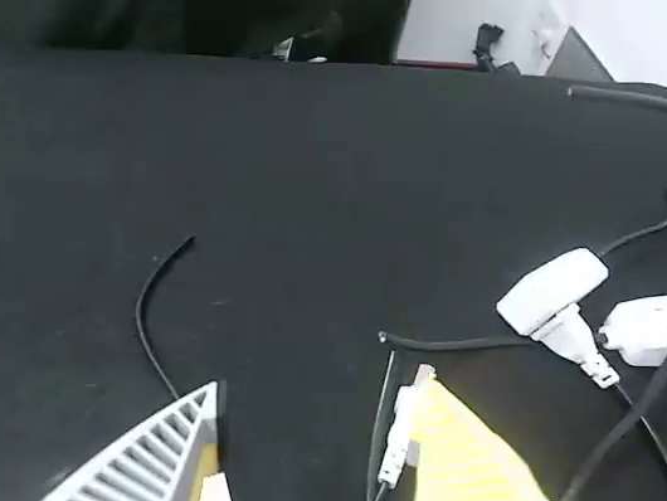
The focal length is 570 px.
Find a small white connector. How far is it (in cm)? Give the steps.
Pixel: (634, 330)
Endpoints: (634, 300), (634, 365)
Size in the image = 365 - 300 = 65 px
True size: about 3.1 cm
Distance = focal length * true size / size in the image = 570 * 3.1 / 65 = 27.2 cm
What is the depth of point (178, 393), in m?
0.24
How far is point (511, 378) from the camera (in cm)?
25.9
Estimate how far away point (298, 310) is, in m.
0.27
